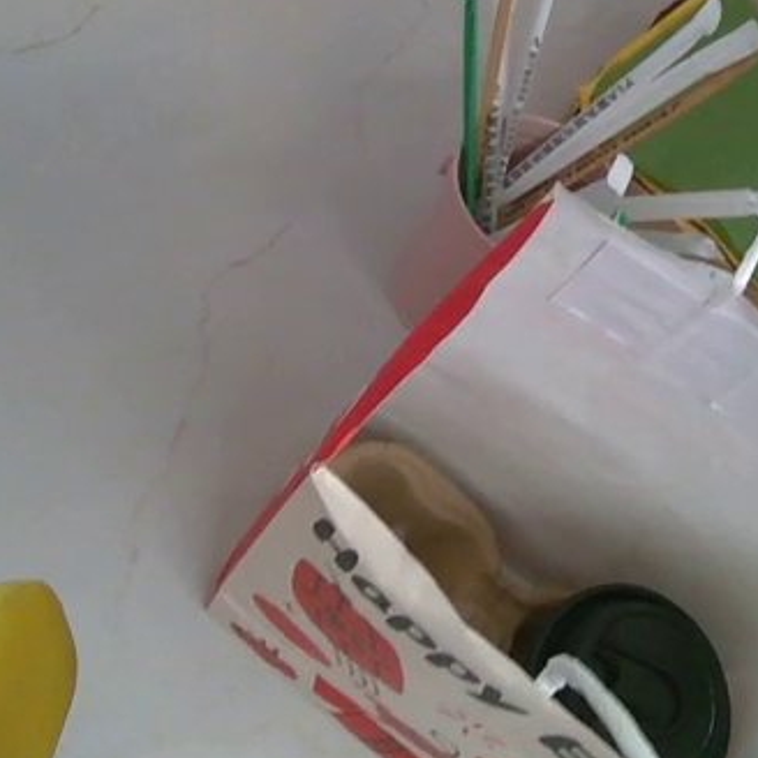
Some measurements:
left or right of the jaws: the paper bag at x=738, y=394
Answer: Right.
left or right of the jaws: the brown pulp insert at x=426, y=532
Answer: Left.
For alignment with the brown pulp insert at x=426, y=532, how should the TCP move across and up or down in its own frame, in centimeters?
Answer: Left 4.3 centimeters, down 22.9 centimeters.
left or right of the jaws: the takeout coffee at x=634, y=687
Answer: Right.
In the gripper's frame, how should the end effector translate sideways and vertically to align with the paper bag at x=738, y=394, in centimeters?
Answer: Right 7.3 centimeters, down 9.0 centimeters.
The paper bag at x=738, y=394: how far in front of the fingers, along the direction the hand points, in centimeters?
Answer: 18.7 centimeters.
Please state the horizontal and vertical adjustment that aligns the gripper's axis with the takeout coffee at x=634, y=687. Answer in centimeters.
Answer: Right 4.6 centimeters, down 21.6 centimeters.
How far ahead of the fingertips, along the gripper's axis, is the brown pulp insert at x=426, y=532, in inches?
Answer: 11.0 inches.
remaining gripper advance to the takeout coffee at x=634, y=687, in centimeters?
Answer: 17.7 centimeters.
